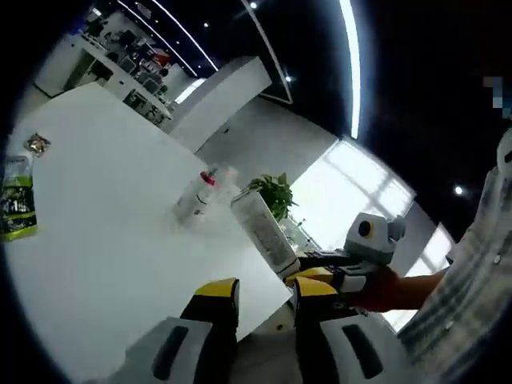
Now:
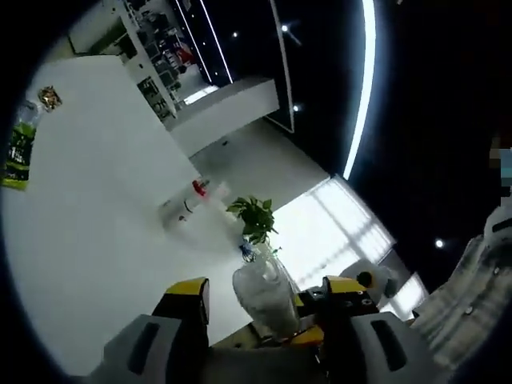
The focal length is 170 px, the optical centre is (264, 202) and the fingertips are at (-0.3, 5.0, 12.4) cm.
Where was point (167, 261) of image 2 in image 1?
[189, 257]
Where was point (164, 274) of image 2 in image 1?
[187, 271]
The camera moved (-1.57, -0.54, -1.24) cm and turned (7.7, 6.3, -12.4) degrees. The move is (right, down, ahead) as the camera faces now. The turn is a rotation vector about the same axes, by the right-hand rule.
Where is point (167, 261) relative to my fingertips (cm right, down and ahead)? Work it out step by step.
Same point in image 1: (189, 257)
Lens distortion: too large to triangulate
Estimated depth ≈ 29.0 cm
Right of the camera ≈ -19.7 cm
Down from the camera ≈ 11.9 cm
From the fingertips = (right, down, depth) − fingertips = (-19.7, 11.9, 29.0) − (-0.3, 5.0, 12.4) = (-19.4, 6.9, 16.6) cm
Between the fingers? no
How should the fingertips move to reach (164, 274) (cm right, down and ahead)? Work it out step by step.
Same point in image 1: (187, 271)
Lens distortion: too large to triangulate
Estimated depth ≈ 25.3 cm
Right of the camera ≈ -18.4 cm
Down from the camera ≈ 13.2 cm
From the fingertips = (right, down, depth) − fingertips = (-18.4, 13.2, 25.3) − (-0.3, 5.0, 12.4) = (-18.1, 8.2, 12.9) cm
Between the fingers? no
